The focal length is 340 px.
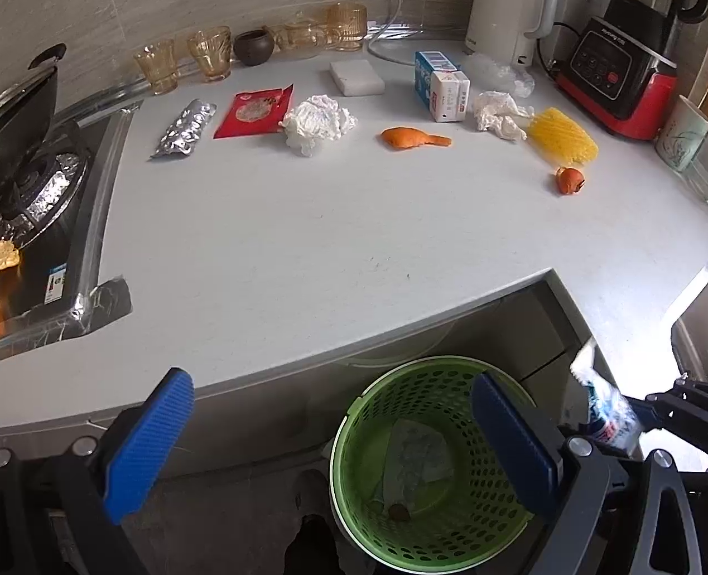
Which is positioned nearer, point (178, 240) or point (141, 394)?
point (141, 394)

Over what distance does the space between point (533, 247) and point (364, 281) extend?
0.17m

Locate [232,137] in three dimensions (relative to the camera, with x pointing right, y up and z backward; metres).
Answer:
(-0.150, 0.189, -0.383)

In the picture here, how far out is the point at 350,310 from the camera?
0.866ft

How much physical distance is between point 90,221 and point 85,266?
6.8 cm

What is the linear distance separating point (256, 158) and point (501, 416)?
0.36 metres

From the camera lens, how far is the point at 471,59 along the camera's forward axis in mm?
470

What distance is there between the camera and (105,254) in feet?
0.95

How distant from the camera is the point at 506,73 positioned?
17.57 inches

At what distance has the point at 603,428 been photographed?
136 millimetres

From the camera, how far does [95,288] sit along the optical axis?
267mm

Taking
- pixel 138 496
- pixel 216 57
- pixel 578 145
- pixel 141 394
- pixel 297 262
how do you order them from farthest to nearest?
1. pixel 216 57
2. pixel 578 145
3. pixel 297 262
4. pixel 141 394
5. pixel 138 496

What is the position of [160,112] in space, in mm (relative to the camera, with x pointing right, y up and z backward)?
(-304, 281, -434)

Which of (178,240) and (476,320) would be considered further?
(476,320)

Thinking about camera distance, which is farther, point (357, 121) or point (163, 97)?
point (163, 97)

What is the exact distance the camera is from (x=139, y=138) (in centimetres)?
39.8

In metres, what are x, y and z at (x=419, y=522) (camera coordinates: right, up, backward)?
(0.124, -0.416, -0.499)

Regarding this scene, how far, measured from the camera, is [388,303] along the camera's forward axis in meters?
0.27

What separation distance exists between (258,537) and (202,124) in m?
1.08

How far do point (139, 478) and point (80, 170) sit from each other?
485 mm

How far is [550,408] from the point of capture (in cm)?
35.0

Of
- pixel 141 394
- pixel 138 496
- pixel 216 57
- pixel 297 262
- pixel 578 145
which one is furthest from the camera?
pixel 216 57

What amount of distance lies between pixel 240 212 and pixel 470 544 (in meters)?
0.47
